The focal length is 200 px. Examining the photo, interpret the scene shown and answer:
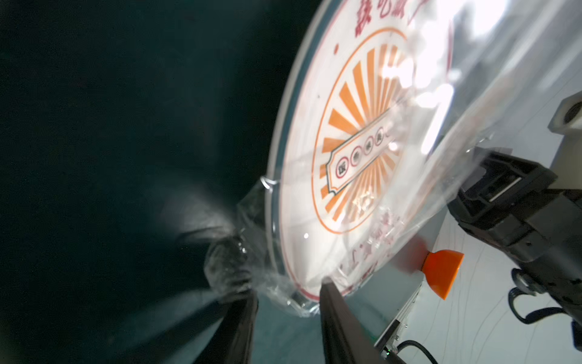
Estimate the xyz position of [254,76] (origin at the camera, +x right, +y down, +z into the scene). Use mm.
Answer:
(-11, -30, 66)

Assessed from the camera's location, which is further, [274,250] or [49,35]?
[274,250]

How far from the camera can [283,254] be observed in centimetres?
8.5

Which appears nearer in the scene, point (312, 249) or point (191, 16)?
point (191, 16)

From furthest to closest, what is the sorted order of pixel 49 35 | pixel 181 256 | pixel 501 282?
pixel 501 282 → pixel 181 256 → pixel 49 35

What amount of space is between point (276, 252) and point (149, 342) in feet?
0.167

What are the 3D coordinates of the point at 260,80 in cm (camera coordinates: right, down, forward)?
(-1.0, -3.0, 6.7)

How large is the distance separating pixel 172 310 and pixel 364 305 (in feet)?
0.778

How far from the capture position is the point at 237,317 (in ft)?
0.229

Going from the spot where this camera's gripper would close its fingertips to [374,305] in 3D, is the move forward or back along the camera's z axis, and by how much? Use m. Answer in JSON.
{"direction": "forward", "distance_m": 0.184}

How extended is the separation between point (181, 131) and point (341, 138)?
0.062 metres

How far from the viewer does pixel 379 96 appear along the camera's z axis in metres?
0.099

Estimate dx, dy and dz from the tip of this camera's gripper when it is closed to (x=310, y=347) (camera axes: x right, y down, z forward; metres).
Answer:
(0.017, 0.077, 0.068)

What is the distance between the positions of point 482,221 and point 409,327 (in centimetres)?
64.0

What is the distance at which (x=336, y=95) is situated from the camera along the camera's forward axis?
78mm

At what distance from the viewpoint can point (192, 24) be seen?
0.166 ft

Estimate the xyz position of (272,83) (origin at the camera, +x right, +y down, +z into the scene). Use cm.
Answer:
(-0.6, -3.1, 7.1)

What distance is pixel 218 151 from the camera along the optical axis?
0.214ft

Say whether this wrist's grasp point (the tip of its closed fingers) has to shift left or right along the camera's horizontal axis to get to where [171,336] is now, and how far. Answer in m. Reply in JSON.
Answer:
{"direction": "left", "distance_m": 0.044}

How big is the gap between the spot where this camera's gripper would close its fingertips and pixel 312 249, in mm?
22

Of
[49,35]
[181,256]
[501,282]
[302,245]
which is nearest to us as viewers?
[49,35]

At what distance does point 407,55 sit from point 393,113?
0.027 meters

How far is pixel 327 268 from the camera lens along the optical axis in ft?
0.378

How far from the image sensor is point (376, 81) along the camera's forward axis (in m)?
0.093

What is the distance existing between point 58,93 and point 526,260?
265 mm

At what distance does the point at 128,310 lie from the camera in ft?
0.201

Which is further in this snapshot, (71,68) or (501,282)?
(501,282)
